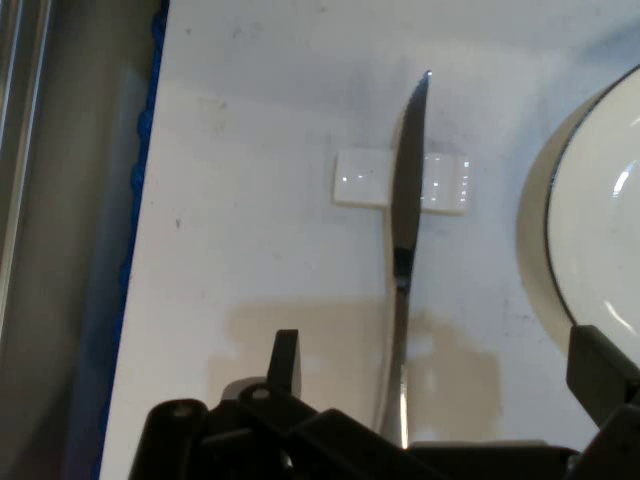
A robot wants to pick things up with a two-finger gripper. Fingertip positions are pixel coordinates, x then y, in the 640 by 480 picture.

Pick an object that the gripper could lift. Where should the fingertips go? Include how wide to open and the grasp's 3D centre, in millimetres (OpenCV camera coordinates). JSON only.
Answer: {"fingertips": [[330, 151], [470, 226]], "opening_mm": 90, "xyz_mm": [44, -29, 343]}

